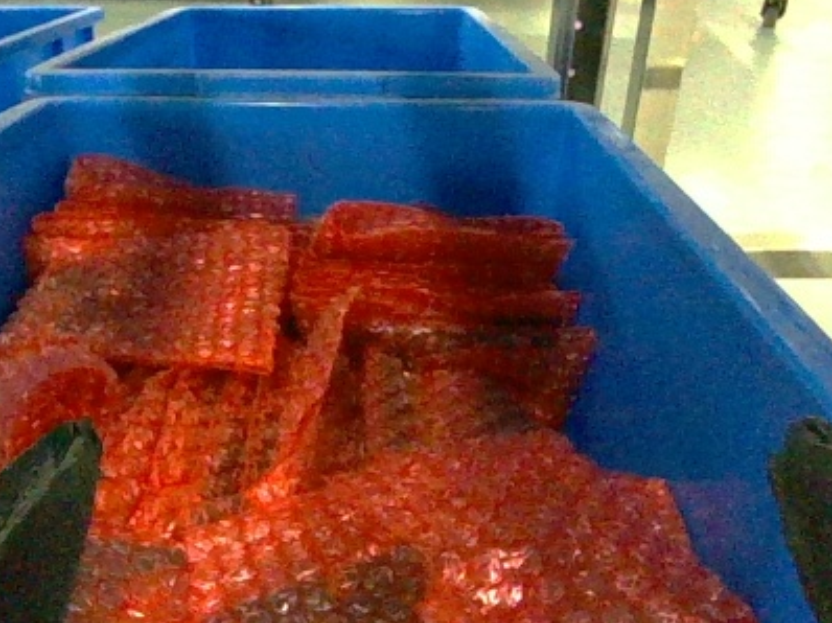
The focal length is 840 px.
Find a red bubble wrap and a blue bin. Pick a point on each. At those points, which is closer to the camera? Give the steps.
Red bubble wrap: at (180, 297), depth ≈ 40.9 cm
Blue bin: at (241, 53), depth ≈ 97.9 cm
Comparison: 40.9 < 97.9
Closer: red bubble wrap
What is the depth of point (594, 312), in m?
0.409
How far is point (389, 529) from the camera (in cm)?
25.8
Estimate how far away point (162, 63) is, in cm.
81.4
